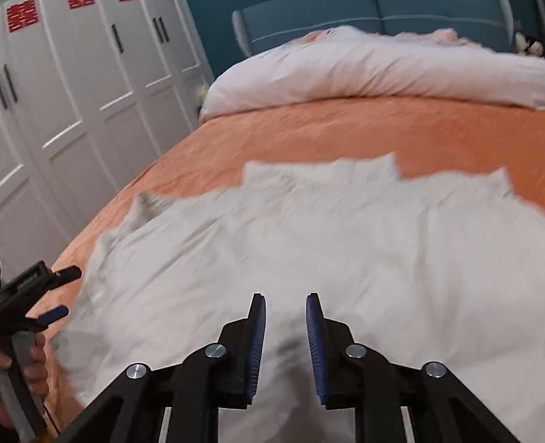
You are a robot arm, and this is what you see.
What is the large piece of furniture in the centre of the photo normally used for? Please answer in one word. Sleeping
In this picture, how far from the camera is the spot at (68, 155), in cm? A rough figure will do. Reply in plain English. Approximately 91 centimetres.
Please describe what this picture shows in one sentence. The picture shows a bed with an orange cover, a rumpled white cloth spread across its near side and a long pale bundle near a blue-green headboard, with grey panelled cupboards to the left, a hand holding a black device at the left edge, and two black gripper fingers in the foreground.
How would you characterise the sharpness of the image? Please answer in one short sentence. The image is somewhat soft, with limited fine detail.
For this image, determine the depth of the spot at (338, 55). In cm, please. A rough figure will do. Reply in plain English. Roughly 71 centimetres.
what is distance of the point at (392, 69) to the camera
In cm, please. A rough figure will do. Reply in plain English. I'd say 64 centimetres.
